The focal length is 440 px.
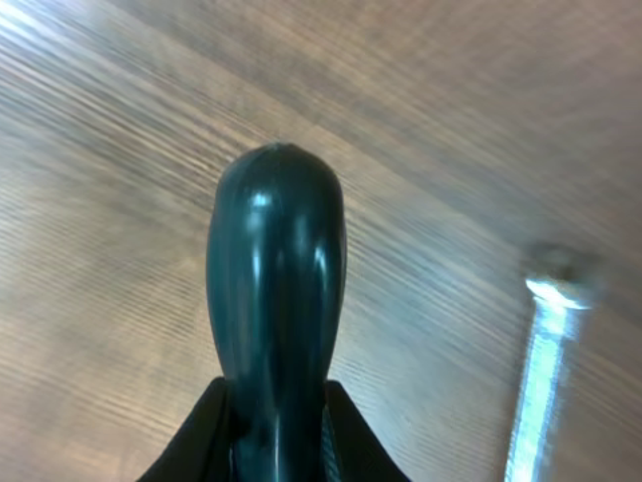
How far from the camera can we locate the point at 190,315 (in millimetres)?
144

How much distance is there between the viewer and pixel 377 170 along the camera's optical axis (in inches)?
5.49

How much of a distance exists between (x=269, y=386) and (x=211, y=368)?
8.4 centimetres

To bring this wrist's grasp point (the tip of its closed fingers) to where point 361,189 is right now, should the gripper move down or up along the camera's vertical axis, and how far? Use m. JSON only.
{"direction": "up", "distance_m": 0.051}

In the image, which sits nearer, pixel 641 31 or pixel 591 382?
pixel 641 31

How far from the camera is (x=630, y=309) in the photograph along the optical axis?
0.168 m

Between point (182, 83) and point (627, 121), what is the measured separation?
0.139 meters

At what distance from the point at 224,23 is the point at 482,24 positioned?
0.247 feet

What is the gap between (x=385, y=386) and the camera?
0.533 feet

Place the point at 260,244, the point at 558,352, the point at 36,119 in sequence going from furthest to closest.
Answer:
the point at 558,352 → the point at 36,119 → the point at 260,244

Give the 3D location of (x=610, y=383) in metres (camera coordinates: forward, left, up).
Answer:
(0.176, -0.109, -0.054)

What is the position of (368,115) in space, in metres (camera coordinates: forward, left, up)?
(0.134, -0.014, 0.038)

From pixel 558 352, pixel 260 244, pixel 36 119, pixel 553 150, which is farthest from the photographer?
pixel 558 352

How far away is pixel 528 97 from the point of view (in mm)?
140

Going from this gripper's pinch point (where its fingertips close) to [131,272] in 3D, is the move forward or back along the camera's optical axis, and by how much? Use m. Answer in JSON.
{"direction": "forward", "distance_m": 0.042}

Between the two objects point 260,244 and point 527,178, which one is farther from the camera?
point 527,178

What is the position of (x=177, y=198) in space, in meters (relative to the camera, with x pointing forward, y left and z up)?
(0.132, 0.045, 0.013)

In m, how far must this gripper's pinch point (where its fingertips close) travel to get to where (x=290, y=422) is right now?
0.019

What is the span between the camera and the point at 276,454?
0.246ft

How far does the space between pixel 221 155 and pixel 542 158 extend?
0.102 meters

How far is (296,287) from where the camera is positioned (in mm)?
75

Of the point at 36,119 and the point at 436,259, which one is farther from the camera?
the point at 436,259

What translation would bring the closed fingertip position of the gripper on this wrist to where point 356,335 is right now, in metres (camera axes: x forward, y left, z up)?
(0.060, -0.022, 0.001)

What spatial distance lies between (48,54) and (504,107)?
0.137m

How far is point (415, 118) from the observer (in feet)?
0.448

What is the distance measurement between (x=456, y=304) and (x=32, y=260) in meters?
0.143

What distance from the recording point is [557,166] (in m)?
0.148
